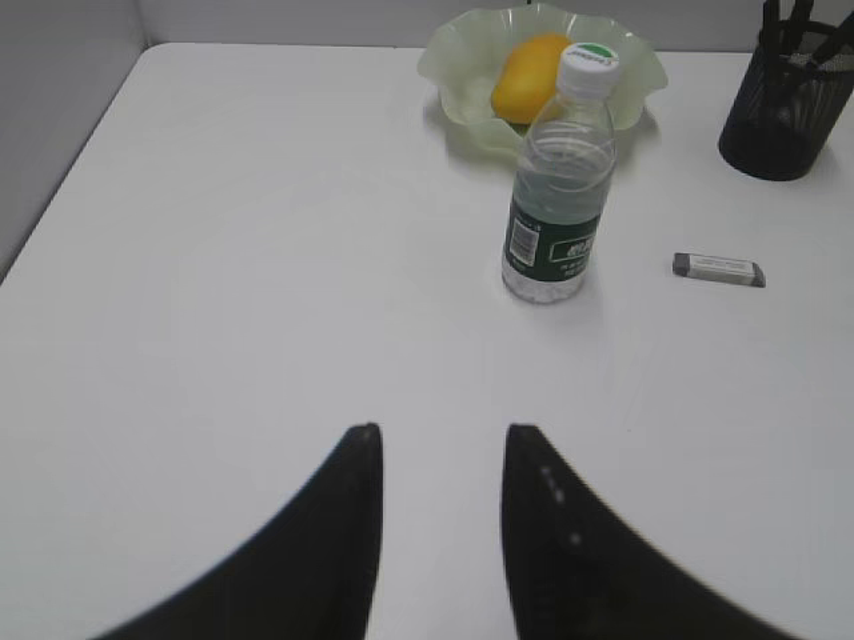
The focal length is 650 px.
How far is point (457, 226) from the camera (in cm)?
50.9
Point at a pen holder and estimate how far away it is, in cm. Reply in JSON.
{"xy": [790, 103], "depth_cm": 49.9}
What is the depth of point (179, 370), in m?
0.418
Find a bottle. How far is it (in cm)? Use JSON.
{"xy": [567, 159], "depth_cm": 37.5}
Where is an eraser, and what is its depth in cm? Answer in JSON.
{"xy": [689, 266], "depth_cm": 47.0}
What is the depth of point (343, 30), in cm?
67.8
